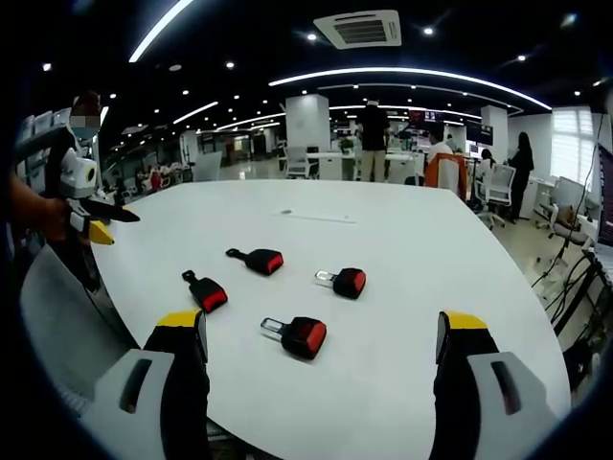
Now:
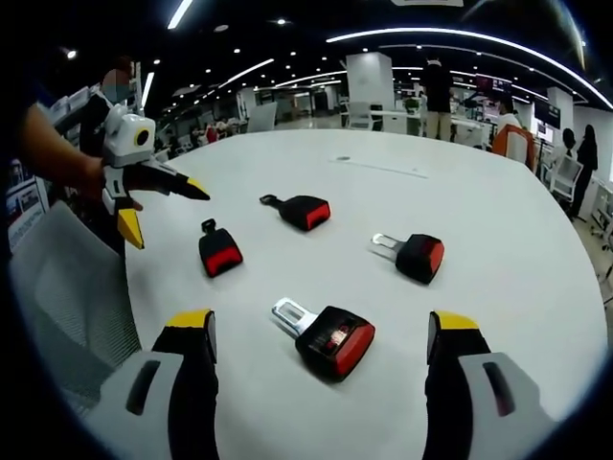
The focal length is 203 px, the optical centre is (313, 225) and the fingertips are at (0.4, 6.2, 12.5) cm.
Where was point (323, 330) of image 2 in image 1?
[296, 329]
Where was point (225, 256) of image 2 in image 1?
[215, 297]
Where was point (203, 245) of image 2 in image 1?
[194, 291]
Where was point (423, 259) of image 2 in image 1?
[351, 283]
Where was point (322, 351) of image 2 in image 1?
[298, 339]
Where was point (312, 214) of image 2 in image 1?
[271, 262]
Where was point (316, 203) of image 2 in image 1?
[272, 254]
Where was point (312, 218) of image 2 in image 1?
[271, 265]
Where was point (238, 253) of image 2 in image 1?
[224, 294]
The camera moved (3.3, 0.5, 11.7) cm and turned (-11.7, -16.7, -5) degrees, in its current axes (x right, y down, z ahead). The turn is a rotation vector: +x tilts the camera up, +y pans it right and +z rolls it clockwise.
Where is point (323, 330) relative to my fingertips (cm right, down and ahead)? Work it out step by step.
In image 1: (296, 329)
Lens distortion: too large to triangulate
Depth by eye ≈ 13.9 cm
Right of the camera ≈ 0.7 cm
Down from the camera ≈ 8.0 cm
From the fingertips = (right, down, depth) - fingertips = (0.7, 8.0, 13.9) - (0.4, 6.2, 12.5) = (0.3, 1.8, 1.4) cm
Would the fingertips close on that exact spot? no
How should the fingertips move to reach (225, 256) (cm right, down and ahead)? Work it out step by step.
In image 1: (215, 297)
Lens distortion: too large to triangulate
Depth by eye ≈ 23.0 cm
Right of the camera ≈ -10.8 cm
Down from the camera ≈ 3.9 cm
From the fingertips = (right, down, depth) - fingertips = (-10.8, 3.9, 23.0) - (0.4, 6.2, 12.5) = (-11.2, -2.3, 10.5) cm
Would the fingertips close on that exact spot? no
